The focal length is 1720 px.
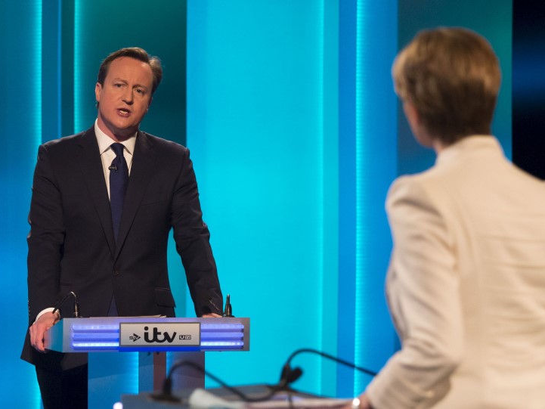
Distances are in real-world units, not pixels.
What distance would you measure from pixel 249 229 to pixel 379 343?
958 millimetres

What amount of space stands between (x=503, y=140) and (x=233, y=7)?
1681mm

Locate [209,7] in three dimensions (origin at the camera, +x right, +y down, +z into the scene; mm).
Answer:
(-344, -1082, 9439)

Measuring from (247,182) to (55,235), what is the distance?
3318mm

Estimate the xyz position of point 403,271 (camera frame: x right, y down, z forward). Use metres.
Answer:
(0.22, 0.11, 2.87)

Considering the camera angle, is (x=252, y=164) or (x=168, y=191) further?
(x=252, y=164)

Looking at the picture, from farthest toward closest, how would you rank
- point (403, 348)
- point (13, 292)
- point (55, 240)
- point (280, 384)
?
point (13, 292) > point (55, 240) > point (280, 384) > point (403, 348)

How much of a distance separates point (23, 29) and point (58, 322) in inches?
169

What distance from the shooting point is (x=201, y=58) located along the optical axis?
938cm

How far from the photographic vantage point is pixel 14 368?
8.60m

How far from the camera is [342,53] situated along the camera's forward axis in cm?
957

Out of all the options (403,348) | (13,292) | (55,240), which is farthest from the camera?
(13,292)

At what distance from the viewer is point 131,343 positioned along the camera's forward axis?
4611 millimetres

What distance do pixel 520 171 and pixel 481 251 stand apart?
35 cm

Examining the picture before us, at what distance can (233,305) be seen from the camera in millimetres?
9204

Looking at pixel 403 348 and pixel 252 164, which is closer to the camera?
pixel 403 348

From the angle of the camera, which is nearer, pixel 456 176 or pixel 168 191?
pixel 456 176

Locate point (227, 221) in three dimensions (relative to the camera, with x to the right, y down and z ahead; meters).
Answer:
(-0.25, 0.09, 9.31)

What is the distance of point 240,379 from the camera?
9407mm

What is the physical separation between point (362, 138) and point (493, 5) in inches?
39.1

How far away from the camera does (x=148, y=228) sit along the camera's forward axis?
6.28 metres

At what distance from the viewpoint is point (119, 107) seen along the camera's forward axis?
257 inches

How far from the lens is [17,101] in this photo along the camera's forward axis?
8.69m
